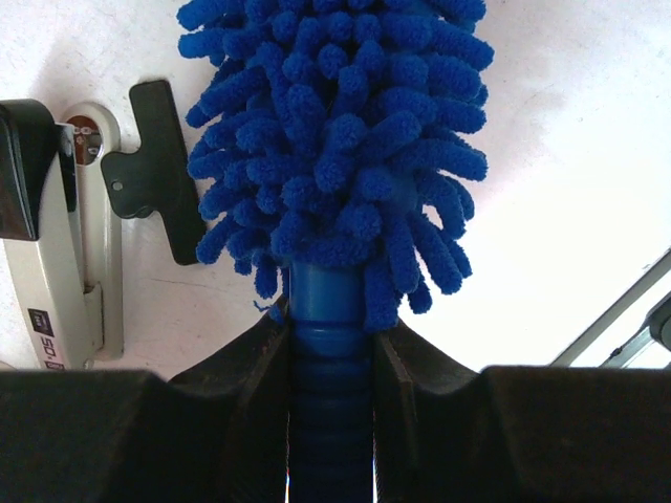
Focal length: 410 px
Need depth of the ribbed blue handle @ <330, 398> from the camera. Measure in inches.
4.3 in

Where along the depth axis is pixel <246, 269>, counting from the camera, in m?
0.129 m

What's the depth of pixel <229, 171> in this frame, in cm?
10.8 cm

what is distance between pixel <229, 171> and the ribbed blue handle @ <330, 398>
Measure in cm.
6.6 cm

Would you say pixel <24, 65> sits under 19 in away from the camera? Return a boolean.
True

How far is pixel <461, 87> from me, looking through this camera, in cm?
10.4 cm

